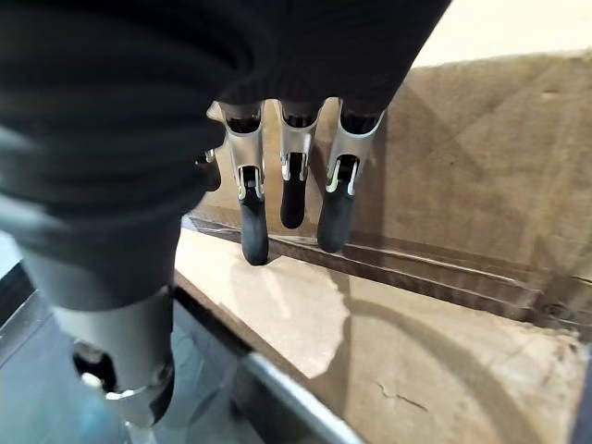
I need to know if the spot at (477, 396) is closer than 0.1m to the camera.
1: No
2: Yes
1
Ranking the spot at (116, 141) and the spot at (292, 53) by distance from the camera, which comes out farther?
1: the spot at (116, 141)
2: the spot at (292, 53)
2
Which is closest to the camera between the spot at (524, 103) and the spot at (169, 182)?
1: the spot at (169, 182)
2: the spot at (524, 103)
1
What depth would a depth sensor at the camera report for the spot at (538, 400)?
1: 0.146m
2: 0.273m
1
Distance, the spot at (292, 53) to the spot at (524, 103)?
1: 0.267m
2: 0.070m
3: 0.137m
3
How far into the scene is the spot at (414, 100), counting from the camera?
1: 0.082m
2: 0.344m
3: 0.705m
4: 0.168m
4
